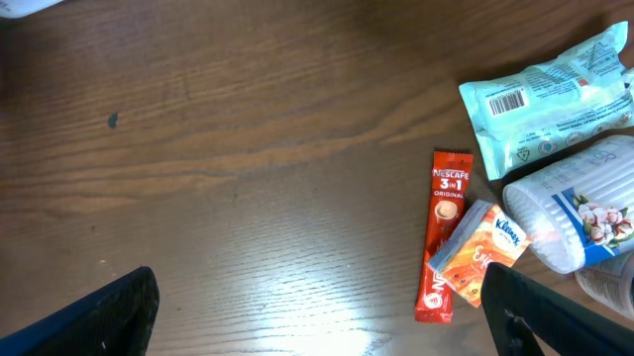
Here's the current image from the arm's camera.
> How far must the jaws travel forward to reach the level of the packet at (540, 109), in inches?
7.2 in
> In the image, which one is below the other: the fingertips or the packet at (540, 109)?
the fingertips
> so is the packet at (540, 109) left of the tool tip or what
no
